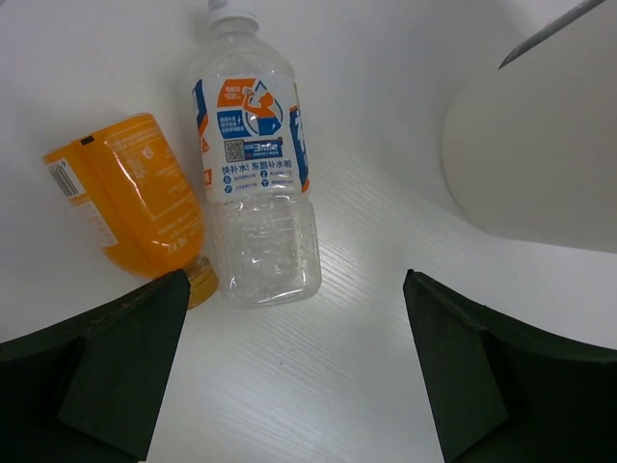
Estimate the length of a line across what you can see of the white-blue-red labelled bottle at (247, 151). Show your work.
Actual size ≈ 6.1 cm
Edge pixels: (203, 157), (304, 144)
Size in the image = sqrt((304 - 203)^2 + (157 - 144)^2) = 102 px
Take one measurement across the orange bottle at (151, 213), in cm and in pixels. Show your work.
Actual size ≈ 5.7 cm
Edge pixels: (99, 242), (193, 192)
Size in the image = sqrt((193 - 99)^2 + (242 - 192)^2) = 106 px
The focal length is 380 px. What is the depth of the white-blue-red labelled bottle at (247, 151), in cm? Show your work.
Distance = focal length * actual size / size in the image = 380 * 6.1 / 102 = 22.7 cm
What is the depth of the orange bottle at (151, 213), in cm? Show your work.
Distance = focal length * actual size / size in the image = 380 * 5.7 / 106 = 20.4 cm
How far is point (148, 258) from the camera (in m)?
0.21
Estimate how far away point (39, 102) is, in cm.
24.3
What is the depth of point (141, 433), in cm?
10.9
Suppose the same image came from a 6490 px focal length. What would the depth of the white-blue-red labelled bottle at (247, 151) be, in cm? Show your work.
Distance = focal length * actual size / size in the image = 6490 * 6.1 / 102 = 388.1 cm
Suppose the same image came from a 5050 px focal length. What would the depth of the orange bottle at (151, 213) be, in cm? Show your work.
Distance = focal length * actual size / size in the image = 5050 * 5.7 / 106 = 271.6 cm
